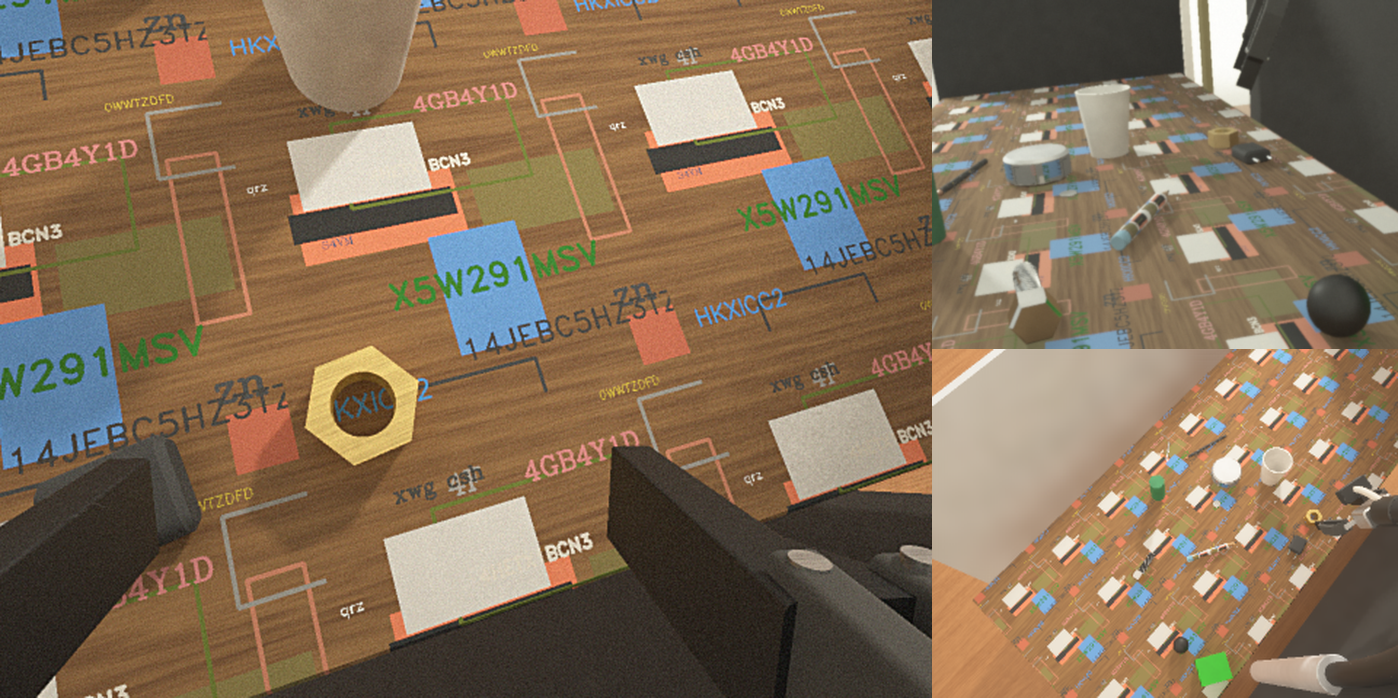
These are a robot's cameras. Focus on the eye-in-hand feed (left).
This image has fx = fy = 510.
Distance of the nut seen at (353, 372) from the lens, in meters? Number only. 0.19
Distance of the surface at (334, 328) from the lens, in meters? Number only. 0.21
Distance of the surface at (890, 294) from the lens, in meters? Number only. 0.27
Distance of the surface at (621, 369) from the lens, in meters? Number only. 0.23
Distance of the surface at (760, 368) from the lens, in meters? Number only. 0.24
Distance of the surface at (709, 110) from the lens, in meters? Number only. 0.27
